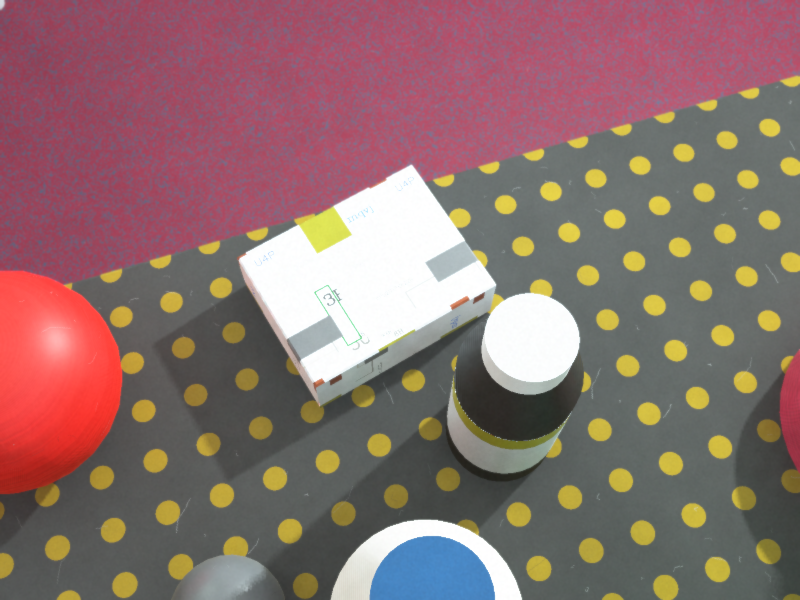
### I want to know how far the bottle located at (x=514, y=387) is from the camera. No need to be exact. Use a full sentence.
The image puts the bottle located at (x=514, y=387) at a depth of 13 inches.

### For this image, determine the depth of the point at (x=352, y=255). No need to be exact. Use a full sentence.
Looking through the camera, the point at (x=352, y=255) is about 16 inches away.

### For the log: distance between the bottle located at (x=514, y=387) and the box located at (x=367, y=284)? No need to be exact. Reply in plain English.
Straight-line distance, the bottle located at (x=514, y=387) to the box located at (x=367, y=284): 4 inches.

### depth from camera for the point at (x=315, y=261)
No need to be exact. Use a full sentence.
Measured from the camera, the point at (x=315, y=261) is 16 inches away.

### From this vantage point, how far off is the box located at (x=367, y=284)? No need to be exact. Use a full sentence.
Measured from the camera, the box located at (x=367, y=284) is 16 inches away.

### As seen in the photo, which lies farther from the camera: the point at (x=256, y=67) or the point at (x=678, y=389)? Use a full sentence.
Of the point at (x=256, y=67) and the point at (x=678, y=389), the more distant from the viewpoint is the point at (x=256, y=67).

